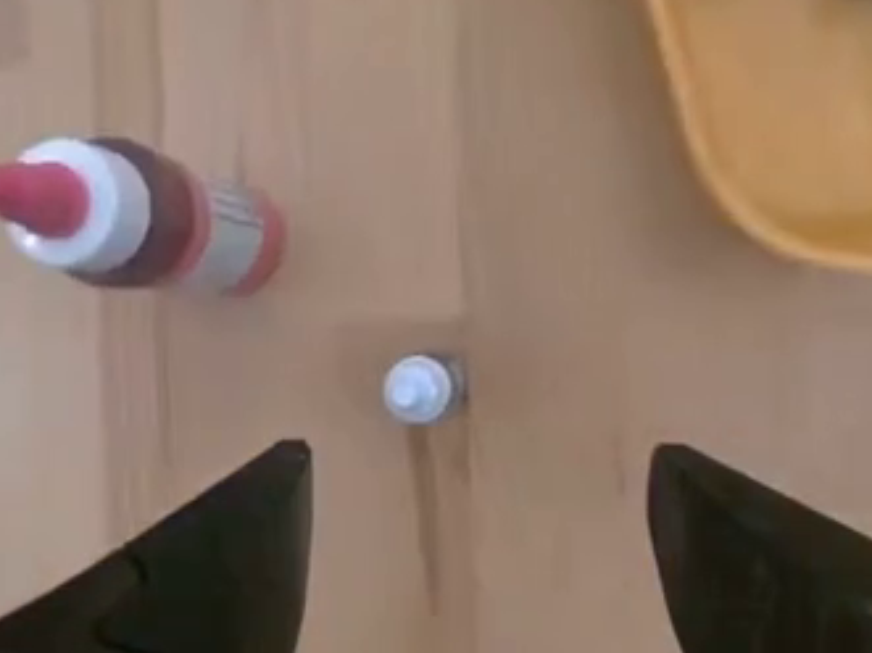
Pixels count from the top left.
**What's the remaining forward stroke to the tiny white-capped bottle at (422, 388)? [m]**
0.11 m.

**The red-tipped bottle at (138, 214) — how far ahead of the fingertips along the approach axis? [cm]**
9 cm.

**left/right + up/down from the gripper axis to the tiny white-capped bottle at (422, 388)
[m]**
Left 0.01 m, down 0.03 m.

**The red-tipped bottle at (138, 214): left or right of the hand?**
Left.

